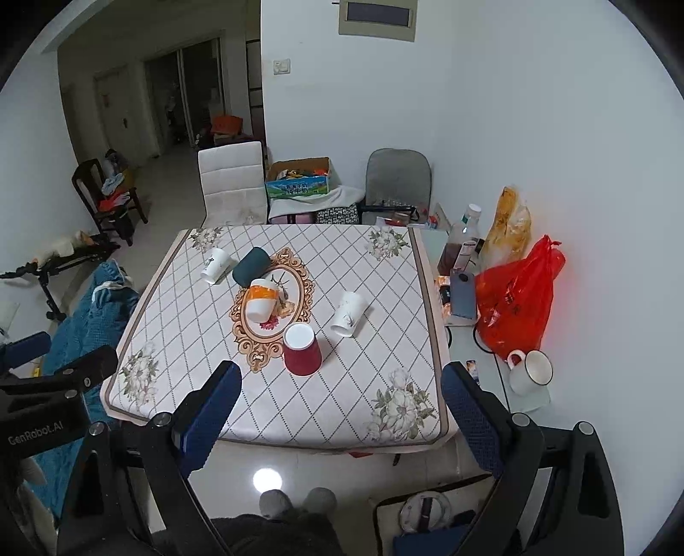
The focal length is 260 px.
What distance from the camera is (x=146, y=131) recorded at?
3052 millimetres

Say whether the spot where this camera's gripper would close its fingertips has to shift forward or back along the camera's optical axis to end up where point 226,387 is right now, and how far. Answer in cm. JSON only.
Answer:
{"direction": "back", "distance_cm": 3.3}

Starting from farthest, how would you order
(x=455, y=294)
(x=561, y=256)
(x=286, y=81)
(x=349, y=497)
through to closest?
(x=286, y=81), (x=349, y=497), (x=455, y=294), (x=561, y=256)

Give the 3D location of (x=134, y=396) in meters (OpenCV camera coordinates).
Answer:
(-0.509, 0.264, 0.462)

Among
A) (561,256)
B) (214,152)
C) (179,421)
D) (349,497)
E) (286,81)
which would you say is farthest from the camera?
(214,152)

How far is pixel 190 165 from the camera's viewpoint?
3126 millimetres

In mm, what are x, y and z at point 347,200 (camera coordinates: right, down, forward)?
(42, -491, 1394)

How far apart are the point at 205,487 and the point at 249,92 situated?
450.5 cm

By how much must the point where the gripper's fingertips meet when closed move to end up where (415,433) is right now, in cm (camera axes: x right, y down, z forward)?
(15.5, 25.9, 33.7)

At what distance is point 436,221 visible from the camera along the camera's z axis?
52.96 inches

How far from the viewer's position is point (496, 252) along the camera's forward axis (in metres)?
0.666

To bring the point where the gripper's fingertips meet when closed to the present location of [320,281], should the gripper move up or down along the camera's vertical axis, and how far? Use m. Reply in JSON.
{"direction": "up", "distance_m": 0.061}

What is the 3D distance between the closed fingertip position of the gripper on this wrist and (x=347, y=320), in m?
0.457

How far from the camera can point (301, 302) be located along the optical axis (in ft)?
2.230

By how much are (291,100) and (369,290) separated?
1.160 m

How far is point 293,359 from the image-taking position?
19.92 inches

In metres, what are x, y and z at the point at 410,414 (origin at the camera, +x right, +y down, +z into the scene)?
(0.148, 0.261, 0.493)

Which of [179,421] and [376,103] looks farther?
[376,103]

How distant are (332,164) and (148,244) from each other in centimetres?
184.3

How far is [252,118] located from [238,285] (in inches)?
152.78

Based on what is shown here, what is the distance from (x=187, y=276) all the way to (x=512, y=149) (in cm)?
110.1

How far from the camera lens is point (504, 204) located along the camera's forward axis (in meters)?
0.598

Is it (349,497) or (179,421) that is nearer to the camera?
(179,421)

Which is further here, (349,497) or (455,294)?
(349,497)

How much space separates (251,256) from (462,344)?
0.614 metres

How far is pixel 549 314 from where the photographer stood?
508 mm

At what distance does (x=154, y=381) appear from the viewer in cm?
50.0
